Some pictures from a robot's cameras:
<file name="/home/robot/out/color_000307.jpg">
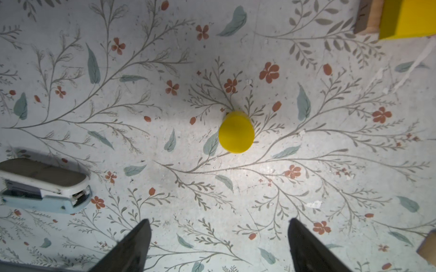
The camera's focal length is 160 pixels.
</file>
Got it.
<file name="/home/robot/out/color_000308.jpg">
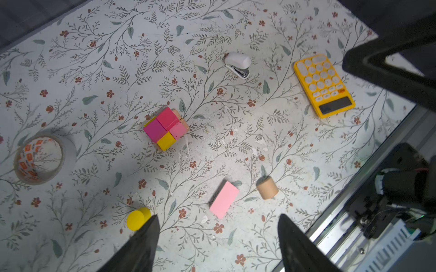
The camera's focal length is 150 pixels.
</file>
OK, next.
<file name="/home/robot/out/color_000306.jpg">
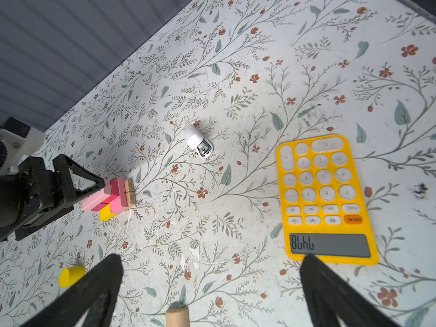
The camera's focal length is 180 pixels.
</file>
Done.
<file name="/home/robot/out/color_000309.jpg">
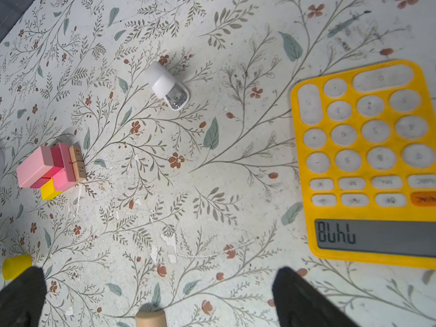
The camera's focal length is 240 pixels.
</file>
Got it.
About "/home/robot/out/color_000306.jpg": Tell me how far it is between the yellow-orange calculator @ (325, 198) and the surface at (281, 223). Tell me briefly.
Just about 6.1 centimeters.
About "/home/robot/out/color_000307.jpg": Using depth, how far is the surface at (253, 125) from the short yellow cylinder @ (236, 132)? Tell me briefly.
Best guess: 3.5 centimeters.
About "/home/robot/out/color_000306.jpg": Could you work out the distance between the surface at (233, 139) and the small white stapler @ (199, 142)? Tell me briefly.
~5.9 centimeters
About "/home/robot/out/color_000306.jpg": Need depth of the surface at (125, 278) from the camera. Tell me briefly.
Looks like 32.1 centimeters.
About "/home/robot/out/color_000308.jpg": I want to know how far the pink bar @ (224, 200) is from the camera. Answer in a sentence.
It's roughly 28.9 centimeters from the lens.
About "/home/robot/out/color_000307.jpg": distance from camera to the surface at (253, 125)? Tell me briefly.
15.9 centimeters from the camera.
